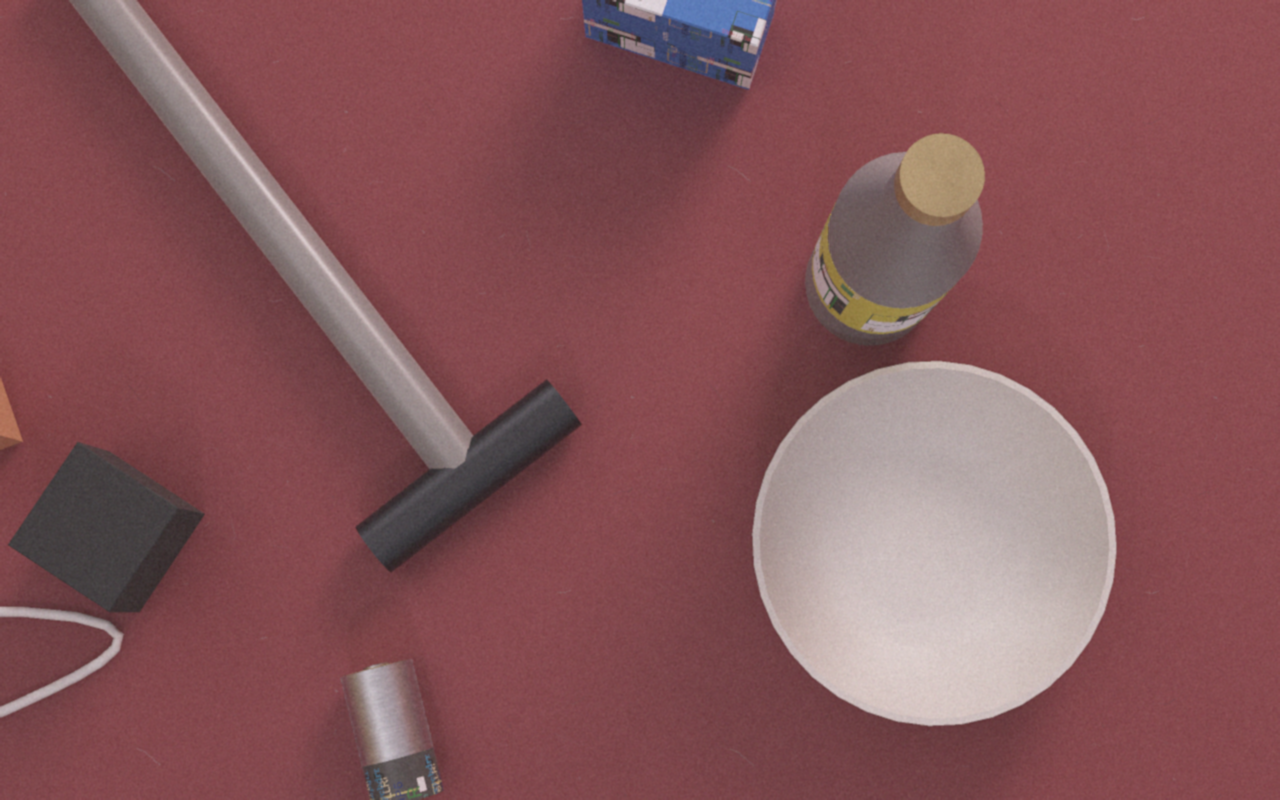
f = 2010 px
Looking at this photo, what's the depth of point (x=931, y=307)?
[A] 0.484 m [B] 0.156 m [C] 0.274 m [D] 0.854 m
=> D
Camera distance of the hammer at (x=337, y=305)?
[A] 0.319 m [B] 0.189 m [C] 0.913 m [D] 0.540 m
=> C
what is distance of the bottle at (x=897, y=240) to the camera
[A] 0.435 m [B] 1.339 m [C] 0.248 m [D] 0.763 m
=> D
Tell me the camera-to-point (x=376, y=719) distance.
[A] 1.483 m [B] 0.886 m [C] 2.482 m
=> B
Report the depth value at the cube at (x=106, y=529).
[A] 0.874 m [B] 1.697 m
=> A
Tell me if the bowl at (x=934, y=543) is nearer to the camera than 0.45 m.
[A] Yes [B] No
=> B
